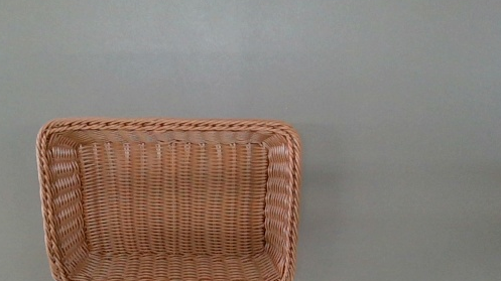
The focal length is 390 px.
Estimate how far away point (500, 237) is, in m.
0.577
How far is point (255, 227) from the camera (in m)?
0.582
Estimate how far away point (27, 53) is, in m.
0.532
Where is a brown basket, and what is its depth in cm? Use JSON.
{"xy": [158, 204], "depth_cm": 57.7}
